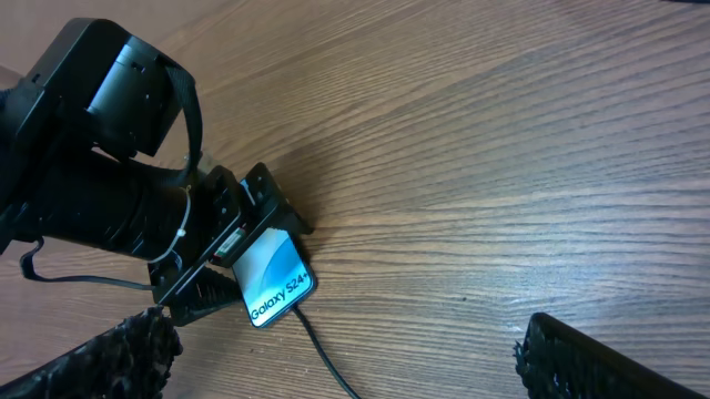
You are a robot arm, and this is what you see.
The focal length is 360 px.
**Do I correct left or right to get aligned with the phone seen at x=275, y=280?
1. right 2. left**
2

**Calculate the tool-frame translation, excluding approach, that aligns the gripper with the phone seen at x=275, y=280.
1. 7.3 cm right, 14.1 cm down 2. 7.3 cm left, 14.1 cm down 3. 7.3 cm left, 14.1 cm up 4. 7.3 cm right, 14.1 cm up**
2

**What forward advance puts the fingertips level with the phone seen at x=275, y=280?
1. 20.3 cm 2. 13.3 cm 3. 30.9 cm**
1

